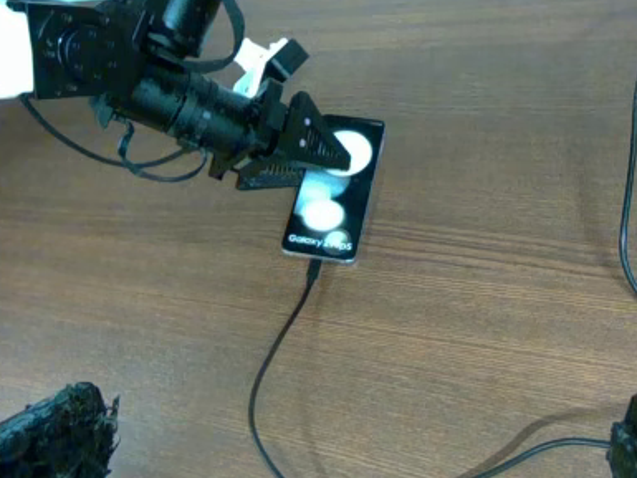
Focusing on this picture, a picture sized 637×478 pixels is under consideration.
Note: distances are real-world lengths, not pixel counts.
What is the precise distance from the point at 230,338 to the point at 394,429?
0.171 meters

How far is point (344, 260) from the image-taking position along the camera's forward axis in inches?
19.25

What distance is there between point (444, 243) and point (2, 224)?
53.3 centimetres

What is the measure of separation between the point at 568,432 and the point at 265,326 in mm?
260

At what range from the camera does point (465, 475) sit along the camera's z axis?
0.376 m

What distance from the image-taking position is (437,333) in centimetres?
43.4

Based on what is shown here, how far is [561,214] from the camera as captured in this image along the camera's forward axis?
1.470ft

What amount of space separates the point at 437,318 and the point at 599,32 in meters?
0.359

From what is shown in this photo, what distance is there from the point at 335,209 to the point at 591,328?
0.247 m

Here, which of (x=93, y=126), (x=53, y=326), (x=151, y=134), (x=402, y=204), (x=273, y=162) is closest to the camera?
(x=273, y=162)

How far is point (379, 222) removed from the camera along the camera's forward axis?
504mm

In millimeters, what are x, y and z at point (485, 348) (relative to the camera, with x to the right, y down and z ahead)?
(132, 86, 415)

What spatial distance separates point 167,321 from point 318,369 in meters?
0.164

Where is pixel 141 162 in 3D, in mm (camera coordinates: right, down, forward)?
(-208, -91, 655)

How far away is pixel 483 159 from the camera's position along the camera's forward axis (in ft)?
1.646

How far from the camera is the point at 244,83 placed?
0.482m

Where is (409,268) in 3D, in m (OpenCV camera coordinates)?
(0.081, 0.026, 0.470)

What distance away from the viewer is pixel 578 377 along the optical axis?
1.250ft

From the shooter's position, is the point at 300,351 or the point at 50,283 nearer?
the point at 300,351

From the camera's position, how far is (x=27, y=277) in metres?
0.620

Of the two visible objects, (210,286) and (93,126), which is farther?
(93,126)

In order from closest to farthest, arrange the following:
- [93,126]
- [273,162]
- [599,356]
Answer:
[599,356] → [273,162] → [93,126]

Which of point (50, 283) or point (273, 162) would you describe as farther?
point (50, 283)
